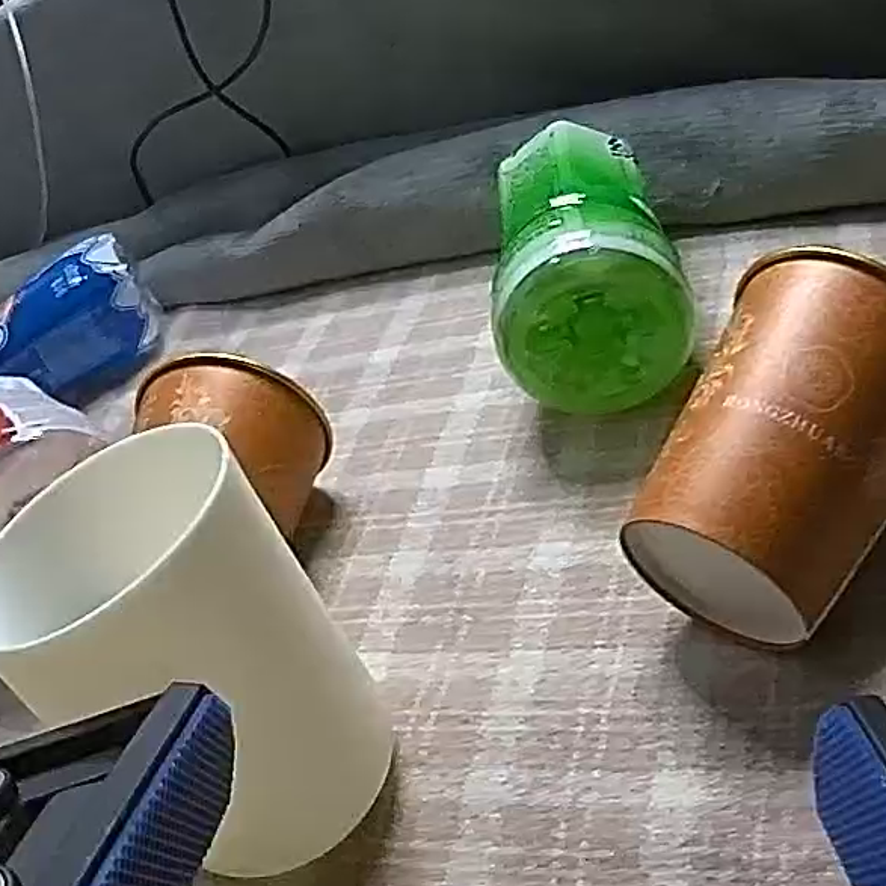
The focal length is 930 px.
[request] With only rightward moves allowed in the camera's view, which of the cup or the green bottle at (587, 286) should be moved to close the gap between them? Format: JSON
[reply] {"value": "the green bottle"}
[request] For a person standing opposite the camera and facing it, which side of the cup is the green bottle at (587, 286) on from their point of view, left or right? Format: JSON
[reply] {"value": "right"}
